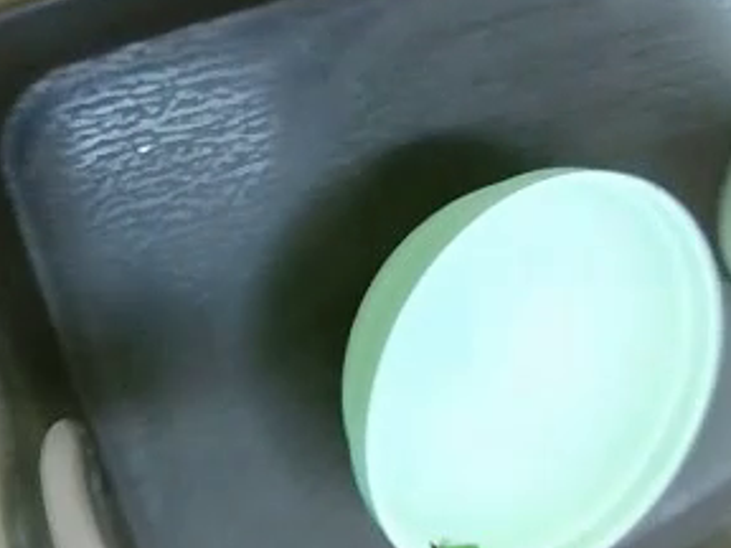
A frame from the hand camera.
**Tell me the distance from the viewpoint to the spot at pixel (402, 186).**
around 25.7 cm

**How far away does the mint green bowl located at (536, 376) sit from the point where this was shot?**
around 26.4 cm

**Estimate the distance from the camera to the spot at pixel (343, 328).**
around 25.7 cm

**the spot at pixel (498, 254) further from lens than the spot at pixel (11, 277)
(yes/no)**
yes

**Is the camera closer to the spot at pixel (85, 318) than to the spot at pixel (483, 168)? (yes/no)**
yes

**How much distance separates the camera from the spot at pixel (305, 244)?**
around 24.7 cm

